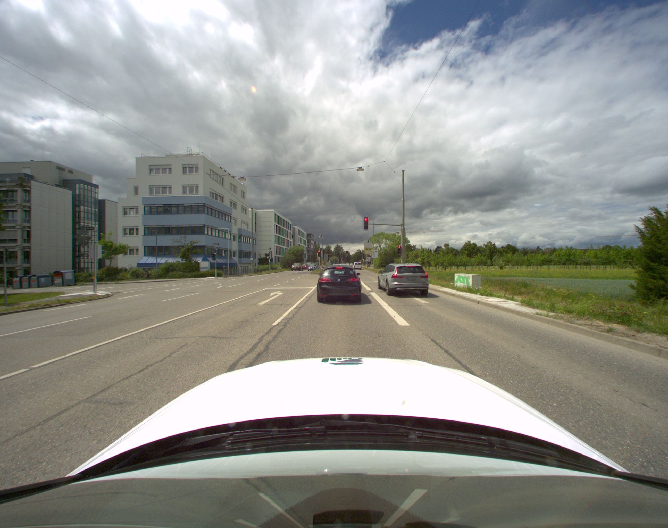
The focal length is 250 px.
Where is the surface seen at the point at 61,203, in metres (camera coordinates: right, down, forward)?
(-53.85, -11.26, 48.60)

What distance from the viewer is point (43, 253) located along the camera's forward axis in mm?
45683

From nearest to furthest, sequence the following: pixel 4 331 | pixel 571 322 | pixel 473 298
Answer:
1. pixel 571 322
2. pixel 4 331
3. pixel 473 298

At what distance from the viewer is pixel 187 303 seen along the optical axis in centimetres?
1017

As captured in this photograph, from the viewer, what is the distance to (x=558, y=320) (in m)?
5.70

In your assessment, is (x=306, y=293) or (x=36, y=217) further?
(x=36, y=217)

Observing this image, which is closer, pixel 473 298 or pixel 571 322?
pixel 571 322

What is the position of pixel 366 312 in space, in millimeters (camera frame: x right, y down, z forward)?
(848, 1495, 7597)

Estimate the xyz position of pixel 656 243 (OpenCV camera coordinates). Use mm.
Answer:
(15919, -954, 12532)

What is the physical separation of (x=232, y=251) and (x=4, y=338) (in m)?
53.4

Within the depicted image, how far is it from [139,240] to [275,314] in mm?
51035

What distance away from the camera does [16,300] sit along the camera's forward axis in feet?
50.1

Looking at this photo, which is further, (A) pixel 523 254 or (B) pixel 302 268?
(A) pixel 523 254

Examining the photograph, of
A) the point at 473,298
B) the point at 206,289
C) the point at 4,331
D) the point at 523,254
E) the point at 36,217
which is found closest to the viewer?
the point at 4,331

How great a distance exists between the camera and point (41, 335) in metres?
5.86

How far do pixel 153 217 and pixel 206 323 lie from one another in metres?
48.6

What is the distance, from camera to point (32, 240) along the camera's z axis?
4406cm

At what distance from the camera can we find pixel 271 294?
484 inches

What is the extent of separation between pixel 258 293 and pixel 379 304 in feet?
22.0

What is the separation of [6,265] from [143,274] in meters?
23.9

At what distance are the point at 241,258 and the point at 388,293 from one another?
53.4 meters

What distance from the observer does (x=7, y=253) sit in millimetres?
12768

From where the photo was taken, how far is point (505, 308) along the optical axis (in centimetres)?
744
